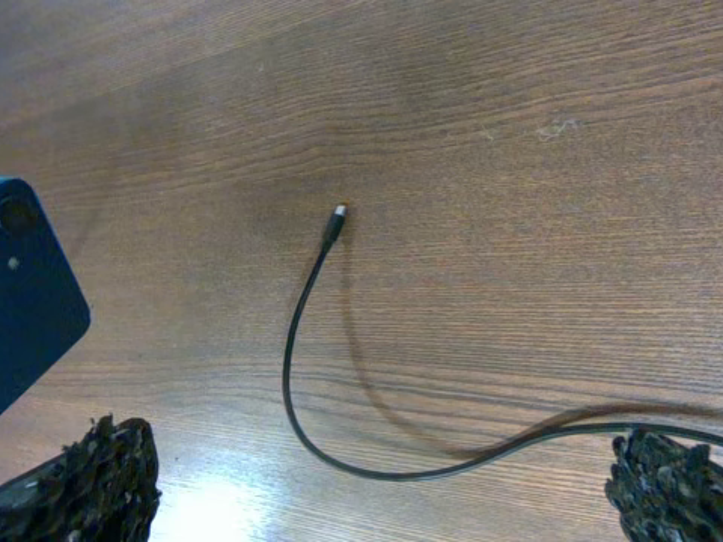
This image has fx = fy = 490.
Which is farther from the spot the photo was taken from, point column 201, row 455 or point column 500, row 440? point column 201, row 455
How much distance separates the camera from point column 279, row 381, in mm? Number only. 348
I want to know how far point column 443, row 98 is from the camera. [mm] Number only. 294
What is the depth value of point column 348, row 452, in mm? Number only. 319
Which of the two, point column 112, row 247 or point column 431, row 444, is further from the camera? point column 112, row 247
